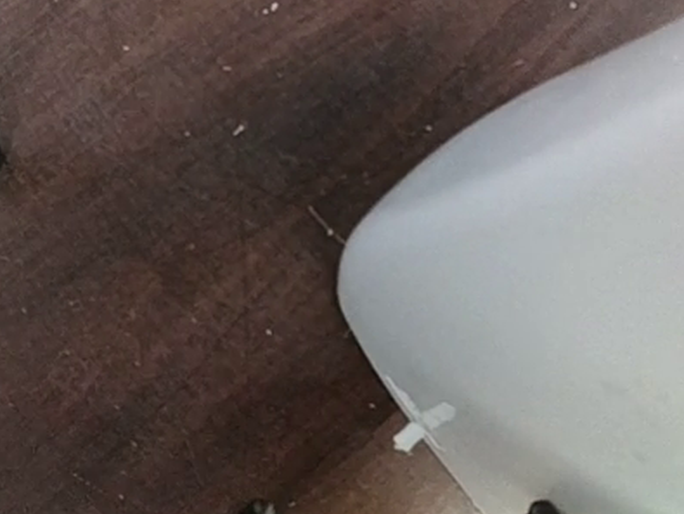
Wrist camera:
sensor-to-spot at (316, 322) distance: 17.0 centimeters
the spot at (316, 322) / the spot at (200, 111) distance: 7.9 centimeters
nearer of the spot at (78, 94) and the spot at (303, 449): the spot at (303, 449)
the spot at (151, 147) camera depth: 18.2 centimeters
